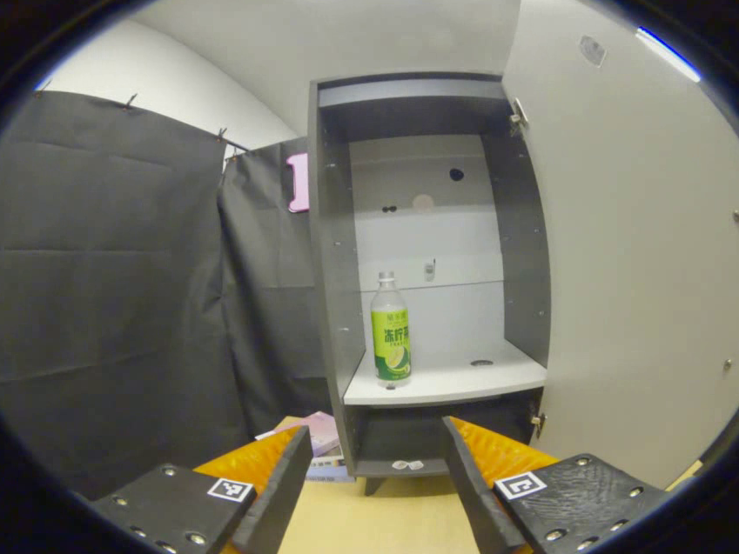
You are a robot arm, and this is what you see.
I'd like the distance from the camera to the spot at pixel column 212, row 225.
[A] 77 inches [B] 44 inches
[B]
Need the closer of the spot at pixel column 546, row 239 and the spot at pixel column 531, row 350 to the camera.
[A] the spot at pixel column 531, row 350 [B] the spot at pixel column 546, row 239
[B]
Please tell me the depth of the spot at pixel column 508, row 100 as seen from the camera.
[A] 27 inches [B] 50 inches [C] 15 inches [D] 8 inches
[C]
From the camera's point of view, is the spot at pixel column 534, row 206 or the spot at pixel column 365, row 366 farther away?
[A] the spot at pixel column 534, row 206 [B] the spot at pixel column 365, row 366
[B]
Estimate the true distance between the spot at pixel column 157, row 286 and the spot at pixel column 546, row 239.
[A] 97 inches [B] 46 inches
[B]
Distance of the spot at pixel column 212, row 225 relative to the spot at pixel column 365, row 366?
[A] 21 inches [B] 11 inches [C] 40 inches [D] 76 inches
[C]
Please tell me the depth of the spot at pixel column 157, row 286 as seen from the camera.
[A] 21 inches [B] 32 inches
[B]
